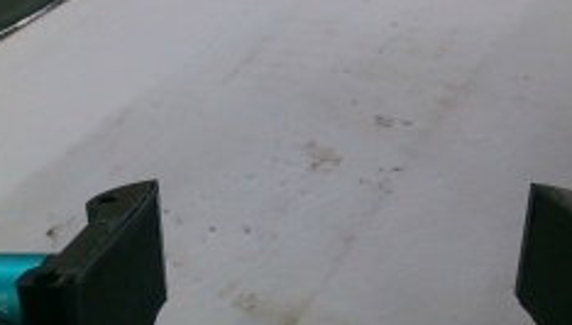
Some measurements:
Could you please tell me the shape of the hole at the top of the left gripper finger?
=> Round
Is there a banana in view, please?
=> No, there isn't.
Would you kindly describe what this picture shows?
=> Two black gripper fingers are held open over a pale, whitish surface marked with brown and dark stains, with a bit of teal at the lower left.
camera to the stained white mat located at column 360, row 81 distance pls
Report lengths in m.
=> about 0.259 meters
